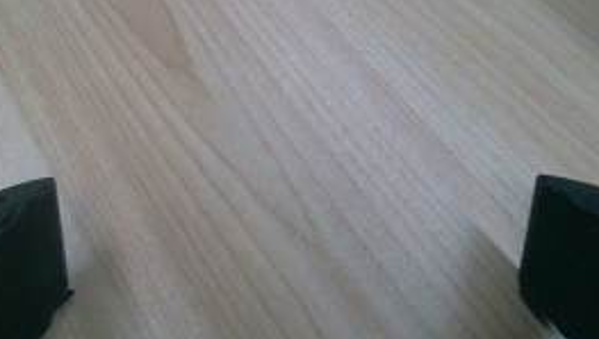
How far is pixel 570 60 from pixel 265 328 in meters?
0.100

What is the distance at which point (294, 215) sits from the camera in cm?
10.4

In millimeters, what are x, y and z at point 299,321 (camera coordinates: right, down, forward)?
(0, 29, 94)

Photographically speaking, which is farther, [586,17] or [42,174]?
[586,17]

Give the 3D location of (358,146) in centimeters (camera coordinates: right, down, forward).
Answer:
(1.3, -0.5, 11.3)

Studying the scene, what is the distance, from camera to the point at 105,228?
0.099 m

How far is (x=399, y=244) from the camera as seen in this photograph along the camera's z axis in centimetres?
10.3

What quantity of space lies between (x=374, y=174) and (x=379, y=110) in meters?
0.017

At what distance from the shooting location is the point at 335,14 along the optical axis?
130mm

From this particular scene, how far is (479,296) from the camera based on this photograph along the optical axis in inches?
3.94

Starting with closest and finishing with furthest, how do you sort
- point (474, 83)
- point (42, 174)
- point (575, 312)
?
1. point (575, 312)
2. point (42, 174)
3. point (474, 83)

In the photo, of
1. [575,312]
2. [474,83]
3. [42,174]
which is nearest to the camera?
[575,312]

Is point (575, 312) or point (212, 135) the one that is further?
point (212, 135)

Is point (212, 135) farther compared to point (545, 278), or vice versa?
point (212, 135)

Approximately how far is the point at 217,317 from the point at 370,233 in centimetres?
3.5

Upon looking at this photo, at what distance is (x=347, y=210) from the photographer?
4.16 inches

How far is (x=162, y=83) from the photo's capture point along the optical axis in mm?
116

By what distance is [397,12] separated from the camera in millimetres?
132

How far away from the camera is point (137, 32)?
4.80 inches

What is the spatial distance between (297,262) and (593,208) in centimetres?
5.1

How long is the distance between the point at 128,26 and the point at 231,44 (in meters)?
0.027

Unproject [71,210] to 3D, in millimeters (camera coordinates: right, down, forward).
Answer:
(-48, 9, 100)

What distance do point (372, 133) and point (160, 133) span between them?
0.158 ft
